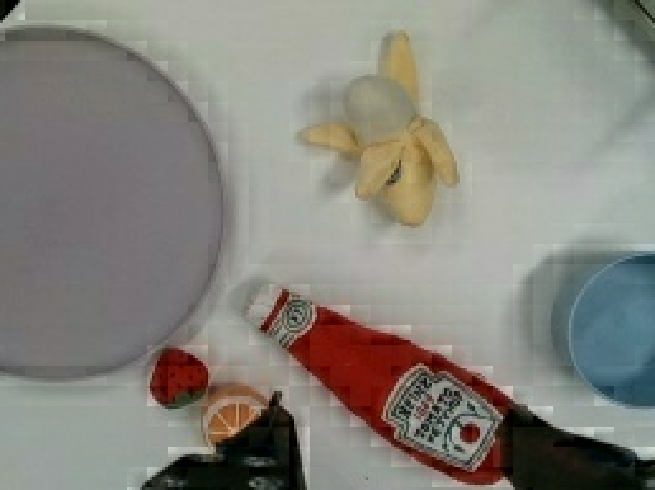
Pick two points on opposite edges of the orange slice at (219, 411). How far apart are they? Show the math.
Real size: about 4.7 cm
Opposite edges: (200, 425), (255, 388)
Apparent size = sqrt((255 - 200)^2 + (425 - 388)^2) = 66 px
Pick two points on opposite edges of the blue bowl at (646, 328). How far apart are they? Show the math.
Real size: about 10.7 cm
Opposite edges: (646, 252), (646, 404)
Apparent size = 404 - 252 = 152 px
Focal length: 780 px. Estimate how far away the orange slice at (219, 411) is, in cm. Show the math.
Distance from the camera = focal length * real size / apparent size = 780 * 4.7 / 66 = 55.5 cm
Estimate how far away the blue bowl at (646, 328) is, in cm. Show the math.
Distance from the camera = focal length * real size / apparent size = 780 * 10.7 / 152 = 54.9 cm
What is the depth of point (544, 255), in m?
0.577
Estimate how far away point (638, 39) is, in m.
0.582
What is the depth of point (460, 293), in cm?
57.4
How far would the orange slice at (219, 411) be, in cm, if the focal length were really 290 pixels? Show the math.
Distance from the camera = focal length * real size / apparent size = 290 * 4.7 / 66 = 20.7 cm
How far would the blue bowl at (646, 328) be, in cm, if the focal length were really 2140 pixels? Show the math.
Distance from the camera = focal length * real size / apparent size = 2140 * 10.7 / 152 = 150.6 cm
